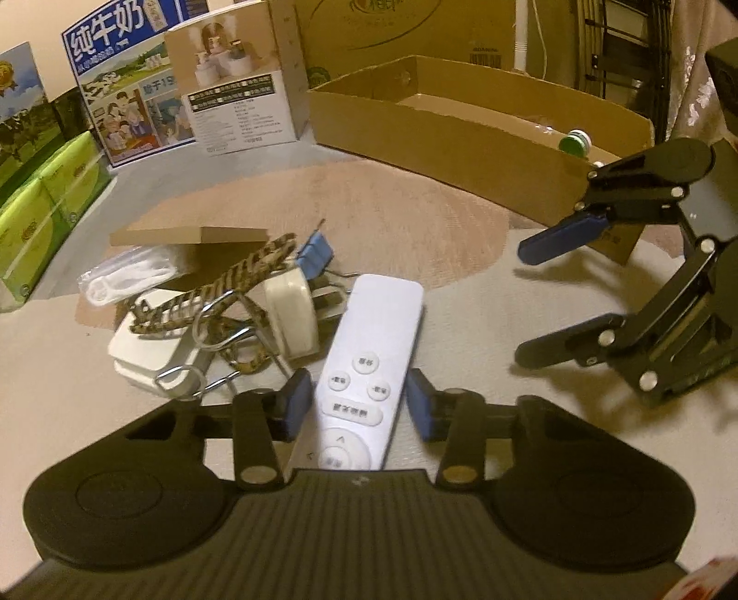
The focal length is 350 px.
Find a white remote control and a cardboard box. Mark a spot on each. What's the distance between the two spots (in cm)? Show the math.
White remote control: at (347, 428), depth ≈ 13.9 cm
Cardboard box: at (470, 128), depth ≈ 22.5 cm
Offset across the image ≈ 19.9 cm
Depth offset = 22.5 - 13.9 = 8.6 cm
Total distance = sqrt(offset across the image^2 + depth offset^2) = sqrt(19.9^2 + 8.6^2) = 21.7 cm
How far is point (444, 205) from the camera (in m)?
0.26
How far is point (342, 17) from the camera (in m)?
0.36
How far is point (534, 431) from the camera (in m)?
0.07
